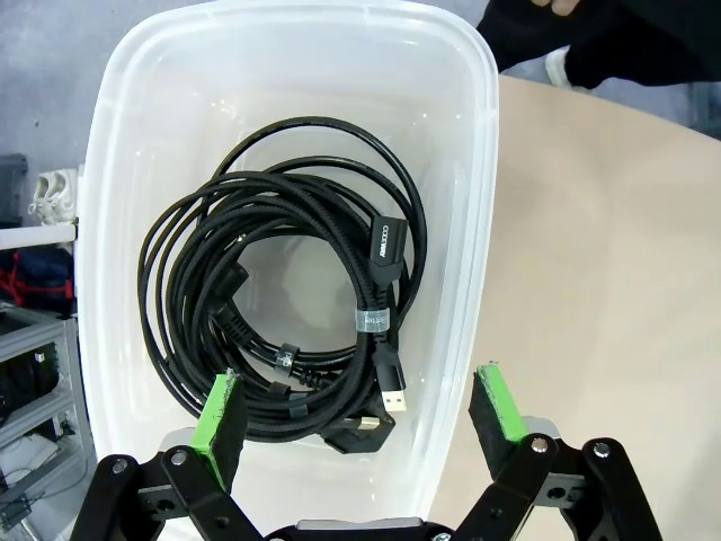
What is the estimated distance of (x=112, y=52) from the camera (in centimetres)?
118.2

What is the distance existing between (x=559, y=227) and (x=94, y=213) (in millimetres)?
306

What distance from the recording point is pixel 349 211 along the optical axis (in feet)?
0.726

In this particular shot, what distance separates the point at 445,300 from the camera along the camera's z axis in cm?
19.5

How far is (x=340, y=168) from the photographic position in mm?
265

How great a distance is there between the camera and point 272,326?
11.75 inches

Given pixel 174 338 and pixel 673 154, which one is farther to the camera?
pixel 673 154

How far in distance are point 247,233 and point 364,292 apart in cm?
7.9

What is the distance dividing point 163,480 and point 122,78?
0.209 m

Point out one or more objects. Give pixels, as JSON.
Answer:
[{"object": "clear plastic bin", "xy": [472, 169]}, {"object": "cables", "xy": [287, 299]}]

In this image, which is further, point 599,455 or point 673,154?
point 673,154

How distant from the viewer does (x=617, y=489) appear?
0.075 m

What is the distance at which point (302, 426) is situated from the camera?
0.737 ft

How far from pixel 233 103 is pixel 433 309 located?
0.661 ft

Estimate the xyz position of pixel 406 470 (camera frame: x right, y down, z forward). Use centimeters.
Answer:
(2.8, 11.7, 22.8)

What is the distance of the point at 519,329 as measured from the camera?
0.941 feet

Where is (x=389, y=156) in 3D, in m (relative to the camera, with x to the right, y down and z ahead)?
(0.018, -0.074, 0.242)

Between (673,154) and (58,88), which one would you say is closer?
(673,154)
